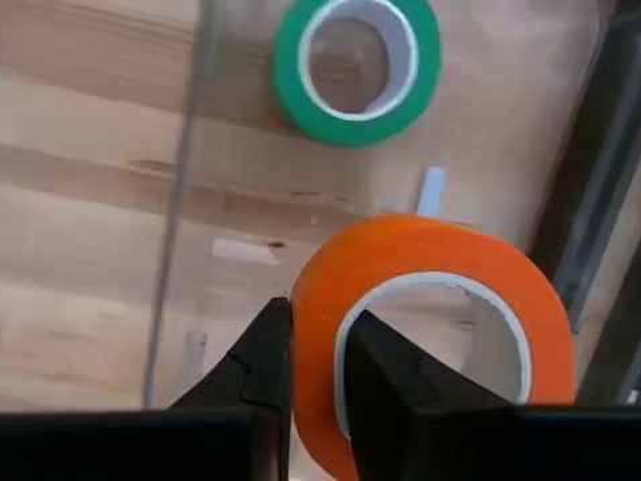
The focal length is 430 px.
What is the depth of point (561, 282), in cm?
21.1
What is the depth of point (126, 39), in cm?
17.1
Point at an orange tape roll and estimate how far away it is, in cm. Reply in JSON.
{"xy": [397, 251], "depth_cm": 9.1}
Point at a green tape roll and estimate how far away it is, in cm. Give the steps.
Location: (403, 20)
Opposite edges: (274, 72), (438, 72)
Size in the image = 438 - 274 = 164 px
Real size: about 5.9 cm
Depth = focal length * real size / size in the image = 430 * 5.9 / 164 = 15.5 cm
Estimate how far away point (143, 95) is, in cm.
17.7
